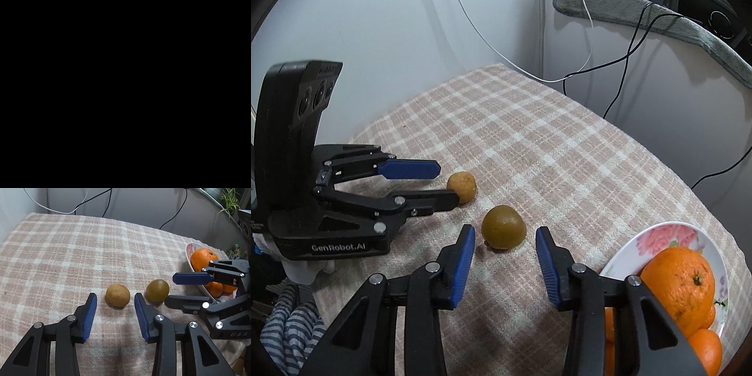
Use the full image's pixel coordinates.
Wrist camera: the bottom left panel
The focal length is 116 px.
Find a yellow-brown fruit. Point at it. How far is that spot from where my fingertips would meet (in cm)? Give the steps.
Where the fingertips would meet: pixel (115, 296), depth: about 13.1 cm
Yellow-brown fruit: pixel (118, 295), depth: about 12.8 cm
Ahead = object depth - fingertip depth = 12.8 - 13.1 = -0.3 cm
Right of the fingertips: about 0.3 cm
Down from the fingertips: about -0.2 cm
Distance = sqrt(ahead^2 + right^2 + down^2) = sqrt((-0.3)^2 + 0.3^2 + (-0.2)^2) = 0.5 cm
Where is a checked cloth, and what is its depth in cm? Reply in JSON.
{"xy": [52, 258], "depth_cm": 16.0}
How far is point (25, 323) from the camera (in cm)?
9.1
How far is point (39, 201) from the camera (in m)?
0.28
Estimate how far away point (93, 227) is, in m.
0.23
